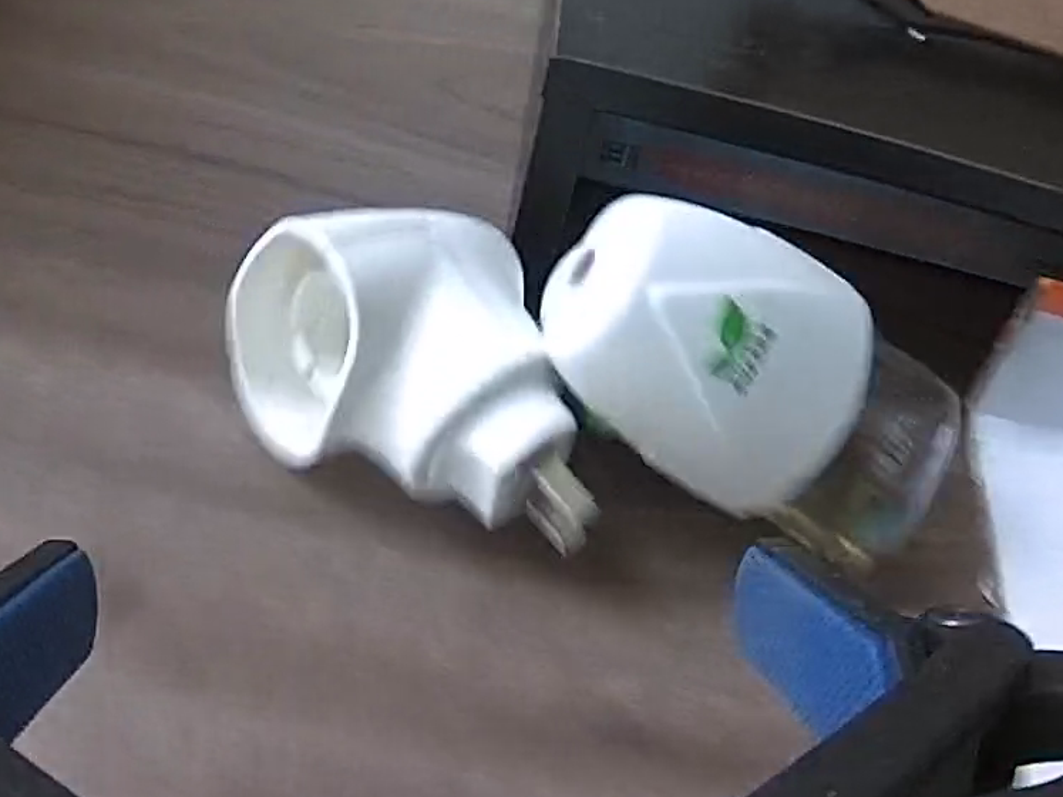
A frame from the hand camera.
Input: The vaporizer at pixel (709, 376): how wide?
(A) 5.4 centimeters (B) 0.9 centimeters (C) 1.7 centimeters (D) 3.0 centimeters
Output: A
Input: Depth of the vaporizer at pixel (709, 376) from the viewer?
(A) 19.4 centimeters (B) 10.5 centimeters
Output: A
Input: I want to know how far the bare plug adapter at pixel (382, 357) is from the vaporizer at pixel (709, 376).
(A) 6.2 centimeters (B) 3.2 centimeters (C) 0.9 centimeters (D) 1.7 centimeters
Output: A
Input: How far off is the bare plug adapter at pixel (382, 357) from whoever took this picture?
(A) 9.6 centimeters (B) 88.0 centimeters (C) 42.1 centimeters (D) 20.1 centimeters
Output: D
